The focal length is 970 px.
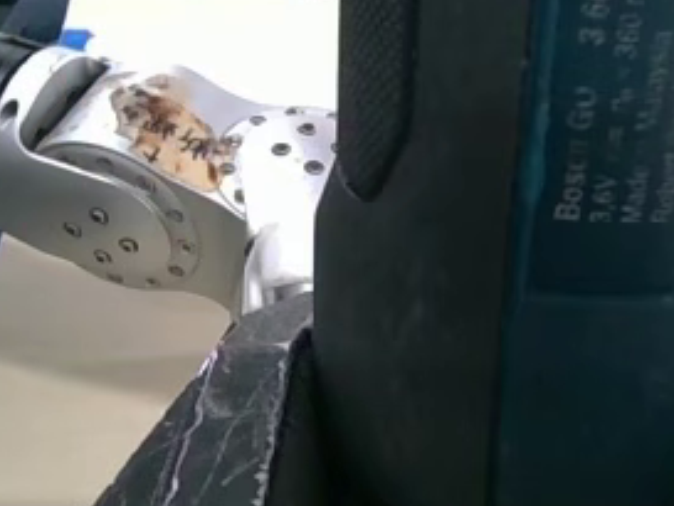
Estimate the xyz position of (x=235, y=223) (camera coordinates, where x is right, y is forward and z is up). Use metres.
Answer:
(-0.026, 0.268, 0.008)

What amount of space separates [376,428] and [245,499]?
1.3 cm

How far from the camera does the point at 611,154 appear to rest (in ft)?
0.191

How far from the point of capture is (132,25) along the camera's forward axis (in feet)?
1.944

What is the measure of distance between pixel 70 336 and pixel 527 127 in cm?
30.1

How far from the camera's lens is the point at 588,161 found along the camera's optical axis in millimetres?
58

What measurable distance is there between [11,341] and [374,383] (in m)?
0.291

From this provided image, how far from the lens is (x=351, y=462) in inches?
2.99

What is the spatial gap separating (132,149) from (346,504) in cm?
20.9

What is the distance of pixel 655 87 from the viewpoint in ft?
0.186

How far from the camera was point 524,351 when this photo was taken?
0.209 ft

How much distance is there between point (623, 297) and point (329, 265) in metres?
0.022

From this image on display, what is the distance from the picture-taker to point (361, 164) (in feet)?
0.215

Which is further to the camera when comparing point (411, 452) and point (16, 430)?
point (16, 430)

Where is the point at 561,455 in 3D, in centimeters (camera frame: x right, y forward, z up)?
(1.6, 6.7, -1.4)

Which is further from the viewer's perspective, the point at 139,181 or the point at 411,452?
the point at 139,181

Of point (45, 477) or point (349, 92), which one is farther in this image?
point (45, 477)

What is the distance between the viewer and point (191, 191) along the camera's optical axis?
10.64 inches

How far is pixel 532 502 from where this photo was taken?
6.9 cm

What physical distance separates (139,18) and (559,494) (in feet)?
1.899

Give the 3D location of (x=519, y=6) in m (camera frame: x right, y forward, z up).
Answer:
(0.011, 0.057, 0.015)
